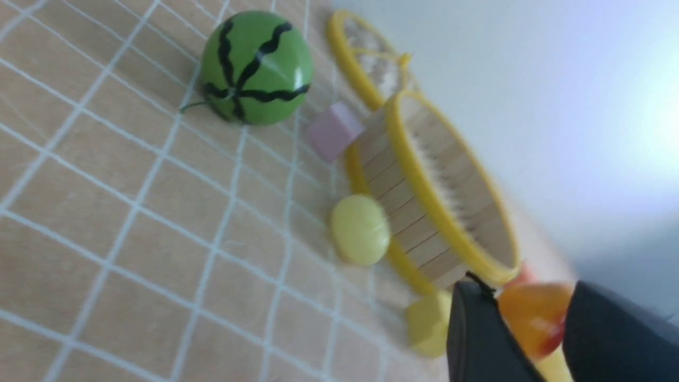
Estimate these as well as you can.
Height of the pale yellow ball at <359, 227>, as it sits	6 cm
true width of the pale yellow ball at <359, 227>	4 cm
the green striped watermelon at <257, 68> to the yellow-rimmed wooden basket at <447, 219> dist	17 cm
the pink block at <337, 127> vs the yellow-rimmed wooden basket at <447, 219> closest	the yellow-rimmed wooden basket
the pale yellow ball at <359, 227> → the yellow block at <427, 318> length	10 cm
